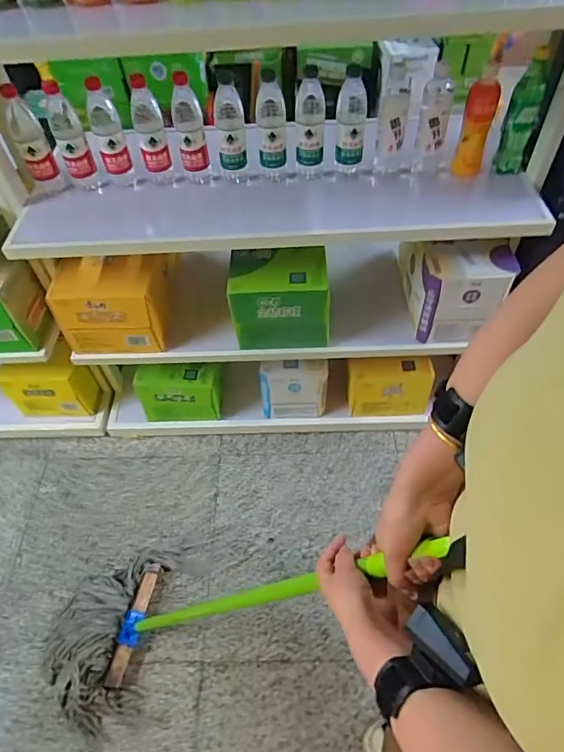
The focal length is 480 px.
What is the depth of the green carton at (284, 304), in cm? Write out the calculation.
Opposite edges: (226, 295), (329, 295)
Actual size ≈ 26.1 cm
Size in the image = 329 - 226 = 103 px
Distance = focal length * actual size / size in the image = 480 * 26.1 / 103 = 121.6 cm
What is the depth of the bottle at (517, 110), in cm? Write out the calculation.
Opposite edges: (544, 45), (504, 175)
Actual size ≈ 28.5 cm
Size in the image = sqrt((544 - 504)^2 + (175 - 45)^2) = 136 px
Distance = focal length * actual size / size in the image = 480 * 28.5 / 136 = 100.6 cm
